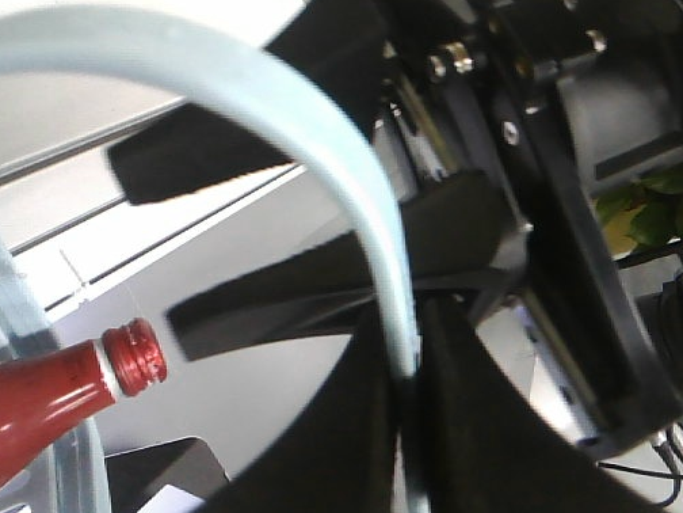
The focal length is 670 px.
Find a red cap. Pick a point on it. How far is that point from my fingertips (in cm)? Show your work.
Where the fingertips would meet: pixel (408, 345), depth ≈ 12.0 cm
Red cap: pixel (130, 345), depth ≈ 27.4 cm
Forward = object depth - fingertip depth = 27.4 - 12.0 = 15.4 cm
Right of the fingertips ≈ -11.2 cm
Down from the fingertips ≈ 3.8 cm
Distance = √(forward² + right² + down²) = √(15.4² + (-11.2)² + 3.8²) = 19.4 cm
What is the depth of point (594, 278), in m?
0.155
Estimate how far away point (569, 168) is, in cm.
15.9
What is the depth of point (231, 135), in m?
0.163
